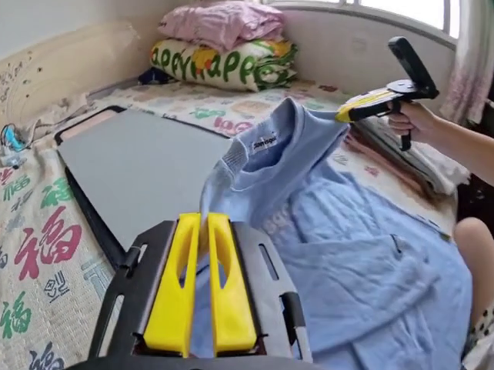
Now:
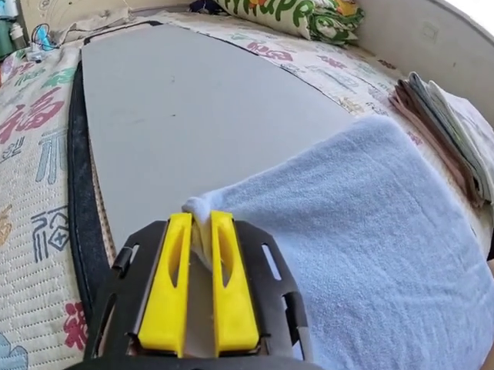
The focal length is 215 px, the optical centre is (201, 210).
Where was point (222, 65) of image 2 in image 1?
[209, 162]
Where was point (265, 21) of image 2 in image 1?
[214, 83]
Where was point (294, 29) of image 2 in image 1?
[242, 86]
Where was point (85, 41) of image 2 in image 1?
[57, 139]
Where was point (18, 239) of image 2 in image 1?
hidden
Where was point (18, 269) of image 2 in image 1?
out of view
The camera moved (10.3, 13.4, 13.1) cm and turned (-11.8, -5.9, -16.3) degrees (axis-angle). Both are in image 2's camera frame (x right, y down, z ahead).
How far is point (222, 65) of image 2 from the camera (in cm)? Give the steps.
Match in image 1: (209, 162)
Lens distortion: too large to triangulate
Depth ≈ 53.9 cm
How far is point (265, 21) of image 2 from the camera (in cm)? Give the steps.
Match in image 1: (214, 83)
Lens distortion: too large to triangulate
Depth ≈ 109.4 cm
